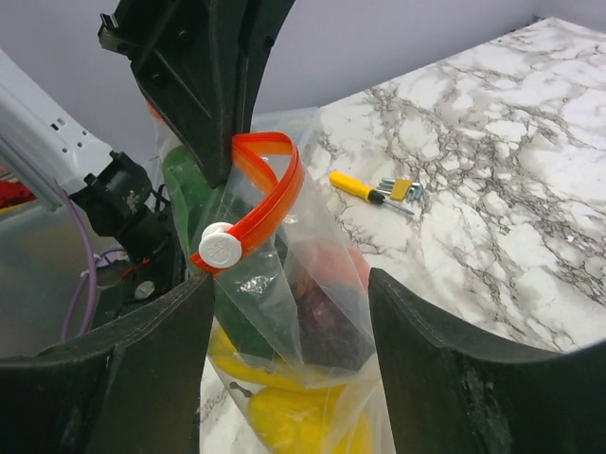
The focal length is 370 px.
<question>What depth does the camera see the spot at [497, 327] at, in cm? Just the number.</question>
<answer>32.5</answer>
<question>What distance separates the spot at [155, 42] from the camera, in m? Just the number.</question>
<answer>0.194</answer>
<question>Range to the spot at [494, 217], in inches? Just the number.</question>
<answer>16.1</answer>
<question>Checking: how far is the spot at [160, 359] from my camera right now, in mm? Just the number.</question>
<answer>93</answer>
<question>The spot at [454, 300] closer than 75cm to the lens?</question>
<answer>Yes.</answer>
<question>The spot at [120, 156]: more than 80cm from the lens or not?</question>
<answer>No.</answer>
